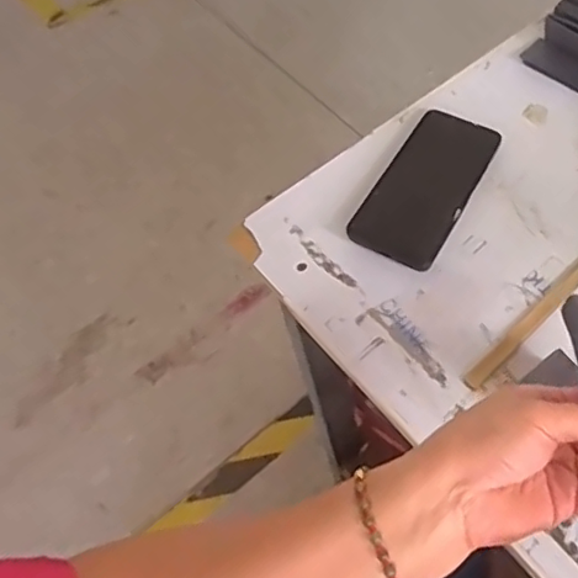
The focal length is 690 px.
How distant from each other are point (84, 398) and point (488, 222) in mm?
1099

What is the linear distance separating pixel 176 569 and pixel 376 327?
0.233 meters

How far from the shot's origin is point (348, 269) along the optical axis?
22.72 inches

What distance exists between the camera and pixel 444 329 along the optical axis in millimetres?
536

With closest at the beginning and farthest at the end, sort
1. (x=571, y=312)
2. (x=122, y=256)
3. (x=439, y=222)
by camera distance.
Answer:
1. (x=571, y=312)
2. (x=439, y=222)
3. (x=122, y=256)

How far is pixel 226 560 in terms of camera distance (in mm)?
371

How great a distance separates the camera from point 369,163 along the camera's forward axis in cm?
62.3

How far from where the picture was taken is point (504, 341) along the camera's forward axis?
0.518 metres

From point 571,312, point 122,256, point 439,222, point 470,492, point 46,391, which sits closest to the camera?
point 470,492

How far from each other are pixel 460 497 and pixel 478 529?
19 mm

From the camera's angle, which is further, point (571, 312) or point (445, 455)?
point (571, 312)

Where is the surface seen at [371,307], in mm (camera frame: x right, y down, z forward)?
(68, 14, 558)

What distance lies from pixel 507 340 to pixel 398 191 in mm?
160

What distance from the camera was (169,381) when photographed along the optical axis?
142.7 cm

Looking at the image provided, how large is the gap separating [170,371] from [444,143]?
0.936m

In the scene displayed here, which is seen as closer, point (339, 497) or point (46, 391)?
point (339, 497)

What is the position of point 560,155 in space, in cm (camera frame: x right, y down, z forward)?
(25.0, -12.1, 59.7)

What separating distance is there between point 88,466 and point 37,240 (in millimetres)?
632

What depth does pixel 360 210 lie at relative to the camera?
1.921 ft

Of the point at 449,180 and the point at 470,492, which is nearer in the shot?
the point at 470,492

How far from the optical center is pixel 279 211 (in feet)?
2.019

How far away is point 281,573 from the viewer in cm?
36.7

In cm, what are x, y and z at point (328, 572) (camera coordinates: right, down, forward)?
(2.3, 13.6, 36.5)
